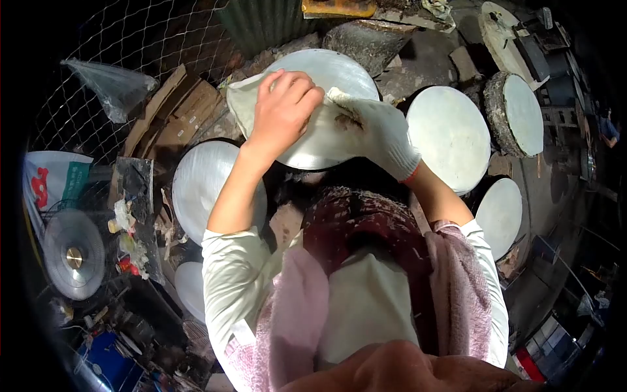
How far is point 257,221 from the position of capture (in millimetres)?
605

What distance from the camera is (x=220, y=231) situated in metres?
0.314

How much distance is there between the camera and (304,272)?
0.204m

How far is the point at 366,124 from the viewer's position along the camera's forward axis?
0.243 m

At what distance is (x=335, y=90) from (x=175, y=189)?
2.144 feet

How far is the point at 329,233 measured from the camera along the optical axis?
0.323 m

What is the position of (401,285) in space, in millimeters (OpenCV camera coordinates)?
(90, 95, 223)

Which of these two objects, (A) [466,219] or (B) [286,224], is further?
(B) [286,224]

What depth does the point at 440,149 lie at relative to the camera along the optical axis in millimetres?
560

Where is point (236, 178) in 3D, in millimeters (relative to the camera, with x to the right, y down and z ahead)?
(-141, -46, 281)

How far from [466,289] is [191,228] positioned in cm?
78.0

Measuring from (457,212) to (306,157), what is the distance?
0.419 metres

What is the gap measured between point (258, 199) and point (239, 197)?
12.24 inches

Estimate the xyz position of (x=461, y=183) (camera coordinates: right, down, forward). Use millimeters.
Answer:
(473, -90, 598)

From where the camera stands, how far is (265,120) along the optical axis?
0.750 ft

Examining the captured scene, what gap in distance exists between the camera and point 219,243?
294 millimetres

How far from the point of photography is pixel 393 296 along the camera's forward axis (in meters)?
0.207

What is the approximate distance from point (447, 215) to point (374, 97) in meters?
0.412

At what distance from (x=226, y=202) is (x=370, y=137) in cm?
24.2
